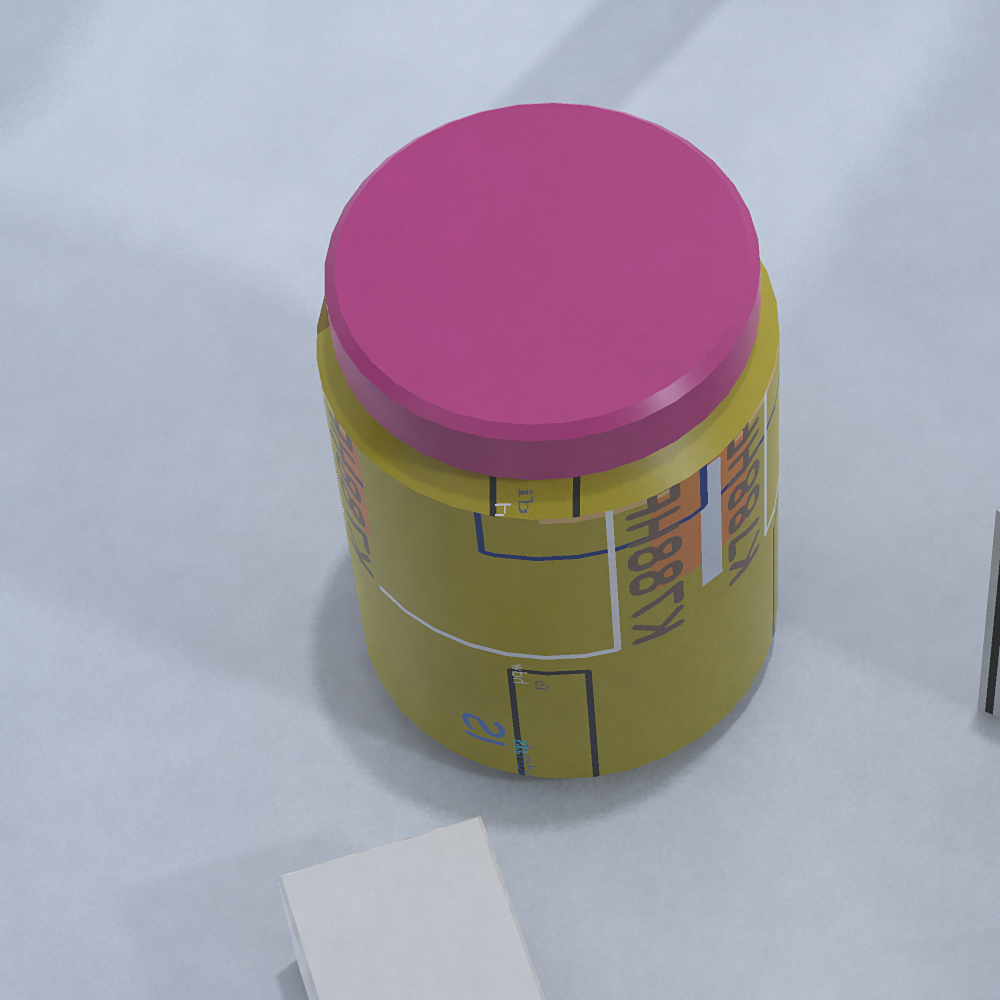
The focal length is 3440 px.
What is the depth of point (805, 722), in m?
0.665
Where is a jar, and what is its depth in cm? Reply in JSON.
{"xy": [556, 436], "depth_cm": 57.2}
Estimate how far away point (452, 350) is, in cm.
58.2
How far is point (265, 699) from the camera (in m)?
0.676
